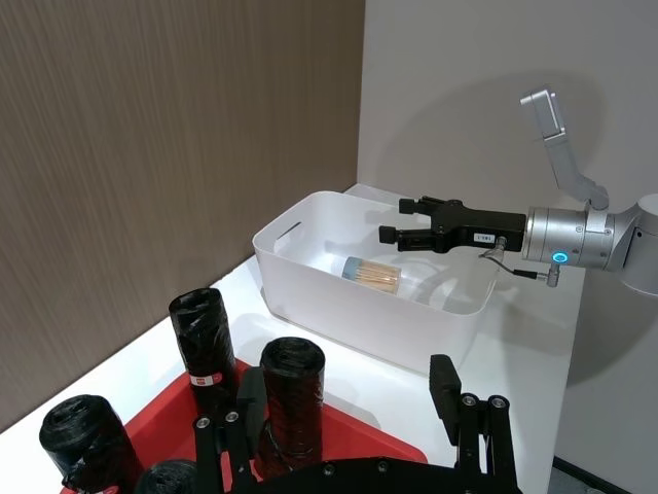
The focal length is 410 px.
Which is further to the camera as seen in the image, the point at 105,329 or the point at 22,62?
the point at 105,329

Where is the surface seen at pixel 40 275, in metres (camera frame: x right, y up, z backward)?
(-0.289, -0.034, -0.399)

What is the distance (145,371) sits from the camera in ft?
1.622

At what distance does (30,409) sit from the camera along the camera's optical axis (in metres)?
0.429

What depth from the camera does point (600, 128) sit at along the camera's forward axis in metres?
0.646

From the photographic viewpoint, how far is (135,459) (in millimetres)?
308

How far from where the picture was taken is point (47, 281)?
0.407 meters

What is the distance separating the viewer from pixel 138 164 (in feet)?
1.502

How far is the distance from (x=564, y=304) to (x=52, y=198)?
66.1cm

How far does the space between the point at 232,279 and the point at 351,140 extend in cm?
40.2

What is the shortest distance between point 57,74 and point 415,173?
2.119 feet

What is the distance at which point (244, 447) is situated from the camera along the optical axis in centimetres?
15.4

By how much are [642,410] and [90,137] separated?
1.078 meters

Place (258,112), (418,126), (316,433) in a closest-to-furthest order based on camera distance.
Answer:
1. (316,433)
2. (258,112)
3. (418,126)

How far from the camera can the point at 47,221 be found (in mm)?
392

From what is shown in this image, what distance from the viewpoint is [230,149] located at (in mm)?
574

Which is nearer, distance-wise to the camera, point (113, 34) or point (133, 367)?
point (113, 34)

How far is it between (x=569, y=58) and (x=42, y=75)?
0.699 metres

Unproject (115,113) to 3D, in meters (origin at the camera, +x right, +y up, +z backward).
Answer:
(-0.225, 0.133, -0.420)

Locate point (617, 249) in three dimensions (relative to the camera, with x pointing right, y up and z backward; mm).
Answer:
(269, -8, -377)

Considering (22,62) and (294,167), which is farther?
(294,167)

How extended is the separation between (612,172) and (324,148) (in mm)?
496

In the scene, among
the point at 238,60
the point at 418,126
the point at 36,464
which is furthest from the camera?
the point at 418,126
